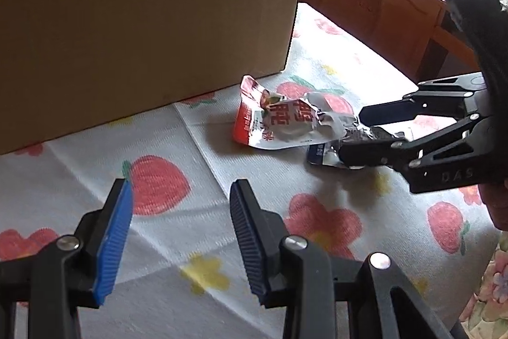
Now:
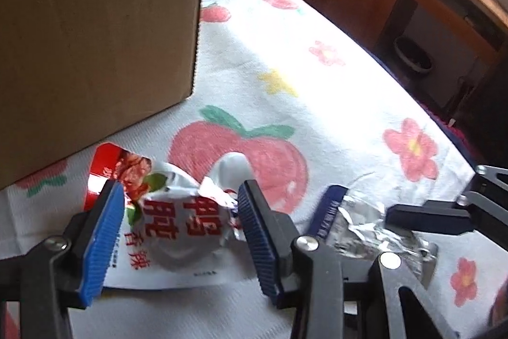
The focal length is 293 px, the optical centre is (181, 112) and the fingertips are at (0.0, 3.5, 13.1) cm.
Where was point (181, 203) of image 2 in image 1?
[292, 103]
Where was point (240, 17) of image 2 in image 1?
[305, 36]
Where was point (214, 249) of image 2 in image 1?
[309, 131]
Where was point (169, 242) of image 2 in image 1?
[284, 126]
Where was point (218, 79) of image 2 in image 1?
[298, 64]
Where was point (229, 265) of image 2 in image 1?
[318, 138]
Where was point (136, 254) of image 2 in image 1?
[266, 133]
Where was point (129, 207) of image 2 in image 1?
[260, 110]
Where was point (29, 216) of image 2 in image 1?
[194, 116]
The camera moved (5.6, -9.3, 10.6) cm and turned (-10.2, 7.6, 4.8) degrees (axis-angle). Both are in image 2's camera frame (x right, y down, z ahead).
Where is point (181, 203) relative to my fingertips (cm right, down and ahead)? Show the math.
Match in image 1: (292, 103)
Lens distortion: small
With the camera's turn undone = (292, 103) rotated by (10.2, -7.6, -4.8) degrees = (248, 44)
Disparity in y = 44 - 203 = -159 px
Pixels from centre = 44 - 112 = -68 px
Depth = (focal length * move down - pixels from centre * move ahead) / disparity = (293 * (-9.3) - (-68) * 10.6) / (-159) = (-2724.9 - (-720.8)) / (-159) = -2004.1 / (-159) = 12.6 cm
Right of the camera: about 0.0 cm
Down from the camera: about 4.1 cm
From the fingertips = (right, down, depth) - fingertips = (0.0, 4.1, 12.6) - (0.0, 3.5, 13.1) = (0.0, 0.6, -0.5) cm
Between the fingers? yes
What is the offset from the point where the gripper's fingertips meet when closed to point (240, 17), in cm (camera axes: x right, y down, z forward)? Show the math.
Match in image 1: (305, 36)
Lens distortion: too large to triangulate
Depth by eye: about 24.6 cm
Right of the camera: about 5.2 cm
Down from the camera: about -8.4 cm
From the fingertips = (right, down, depth) - fingertips = (5.2, -8.4, 24.6) - (0.0, 3.5, 13.1) = (5.2, -11.9, 11.5) cm
Between the fingers? no
